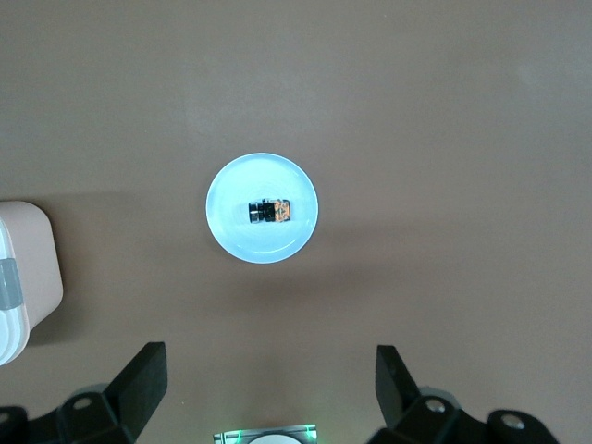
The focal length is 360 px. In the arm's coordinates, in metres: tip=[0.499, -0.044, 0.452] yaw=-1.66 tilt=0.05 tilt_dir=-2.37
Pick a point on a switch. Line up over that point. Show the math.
Switch: at (269, 212)
Where the gripper would land: (278, 220)
Offset right in the picture ≈ -0.014 m
Offset up in the picture ≈ 0.014 m
Picture right, in the arm's axes = (cos(yaw), sin(yaw)) = (cos(-1.66), sin(-1.66)) = (-0.089, -0.996)
Picture up, in the arm's axes = (-sin(yaw), cos(yaw)) = (0.996, -0.089)
Move = offset right * picture right + offset up * picture up = -0.014 * (-0.089, -0.996) + 0.014 * (0.996, -0.089) = (0.015, 0.013) m
Goal = tip + move = (0.499, -0.044) + (0.015, 0.013) = (0.514, -0.031) m
Length of the move = sqrt(0.015^2 + 0.013^2) = 0.01985 m
Lined up already (within 0.02 m)? 0.01985 < 0.02, so yes
